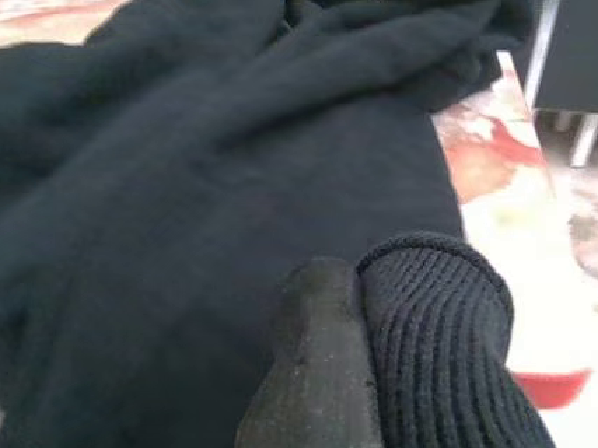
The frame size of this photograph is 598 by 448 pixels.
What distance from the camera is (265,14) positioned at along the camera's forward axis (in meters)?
0.288

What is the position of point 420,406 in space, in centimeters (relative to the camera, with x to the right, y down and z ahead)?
(1.3, 2.0, 5.9)

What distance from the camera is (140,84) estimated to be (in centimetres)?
22.9

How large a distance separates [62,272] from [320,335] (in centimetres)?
10.6

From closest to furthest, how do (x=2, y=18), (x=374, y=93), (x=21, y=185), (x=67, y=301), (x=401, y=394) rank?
(x=401, y=394), (x=67, y=301), (x=21, y=185), (x=374, y=93), (x=2, y=18)

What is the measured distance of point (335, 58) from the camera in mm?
233

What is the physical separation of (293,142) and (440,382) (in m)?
0.154

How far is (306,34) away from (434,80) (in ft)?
0.200

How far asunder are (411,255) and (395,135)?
0.142 meters

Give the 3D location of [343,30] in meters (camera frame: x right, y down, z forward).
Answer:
(0.021, -0.088, 0.262)

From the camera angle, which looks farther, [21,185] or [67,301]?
[21,185]

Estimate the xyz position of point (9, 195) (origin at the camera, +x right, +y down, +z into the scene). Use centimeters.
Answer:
(-9.3, -0.9, 18.5)

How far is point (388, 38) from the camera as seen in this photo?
24.7 centimetres

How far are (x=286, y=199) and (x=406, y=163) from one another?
5.3 cm

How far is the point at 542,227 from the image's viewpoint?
20.2cm

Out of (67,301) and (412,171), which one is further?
(412,171)

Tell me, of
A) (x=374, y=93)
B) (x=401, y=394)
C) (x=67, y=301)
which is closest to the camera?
(x=401, y=394)

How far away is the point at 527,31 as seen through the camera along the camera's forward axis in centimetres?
28.5

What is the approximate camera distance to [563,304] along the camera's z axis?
16.5 centimetres

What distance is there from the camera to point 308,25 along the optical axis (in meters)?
0.260

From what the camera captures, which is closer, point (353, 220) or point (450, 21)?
point (353, 220)

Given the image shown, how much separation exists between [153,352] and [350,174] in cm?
9.3

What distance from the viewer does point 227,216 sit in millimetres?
170
